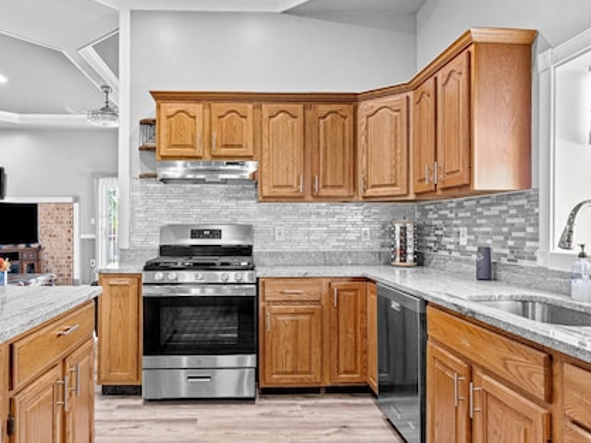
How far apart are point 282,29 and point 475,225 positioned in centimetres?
223

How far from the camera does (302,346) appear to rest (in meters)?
3.28

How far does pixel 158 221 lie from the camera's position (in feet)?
12.4

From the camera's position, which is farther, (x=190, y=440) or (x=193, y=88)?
(x=193, y=88)

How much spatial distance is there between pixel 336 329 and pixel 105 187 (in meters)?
5.84

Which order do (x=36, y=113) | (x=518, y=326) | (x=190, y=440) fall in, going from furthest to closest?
1. (x=36, y=113)
2. (x=190, y=440)
3. (x=518, y=326)

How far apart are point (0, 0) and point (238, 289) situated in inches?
113

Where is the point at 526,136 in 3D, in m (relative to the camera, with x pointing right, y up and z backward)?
(1.17, 0.43, -2.56)

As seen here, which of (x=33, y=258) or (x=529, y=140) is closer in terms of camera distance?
(x=529, y=140)

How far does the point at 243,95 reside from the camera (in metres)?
3.56

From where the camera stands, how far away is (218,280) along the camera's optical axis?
3.19 m

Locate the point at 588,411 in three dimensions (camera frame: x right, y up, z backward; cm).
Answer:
(74, -49, -125)

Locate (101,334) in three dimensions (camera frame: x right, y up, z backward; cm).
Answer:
(-137, -80, -318)

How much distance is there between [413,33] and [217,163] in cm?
205

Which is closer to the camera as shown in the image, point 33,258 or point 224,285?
point 224,285

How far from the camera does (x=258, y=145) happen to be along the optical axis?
142 inches

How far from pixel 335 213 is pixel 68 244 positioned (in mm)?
5521

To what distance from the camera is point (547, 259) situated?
2409 millimetres

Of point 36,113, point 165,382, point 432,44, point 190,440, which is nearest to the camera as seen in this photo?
point 190,440

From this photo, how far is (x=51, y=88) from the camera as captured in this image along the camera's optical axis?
6.03 metres

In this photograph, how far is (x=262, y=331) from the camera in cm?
326

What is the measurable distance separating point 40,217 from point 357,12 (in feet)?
20.1

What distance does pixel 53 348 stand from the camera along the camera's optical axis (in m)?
1.59
